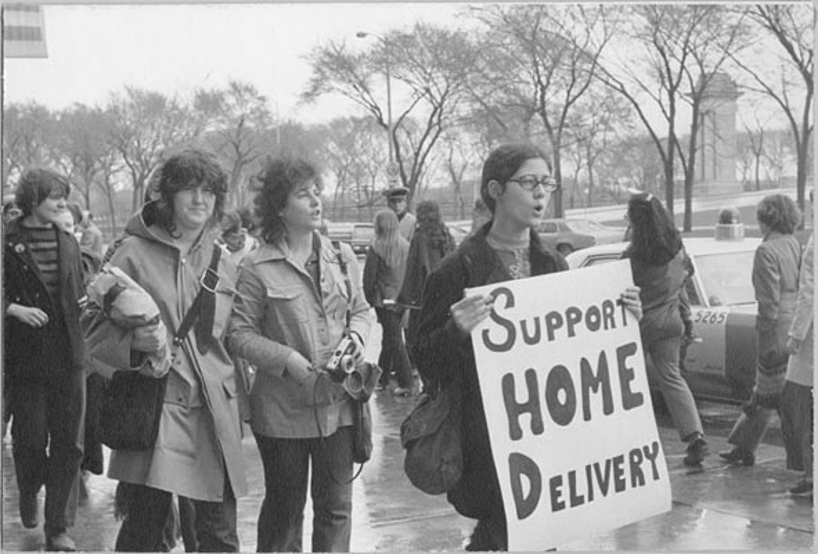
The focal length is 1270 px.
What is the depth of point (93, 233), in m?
6.719
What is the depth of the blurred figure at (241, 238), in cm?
804.3
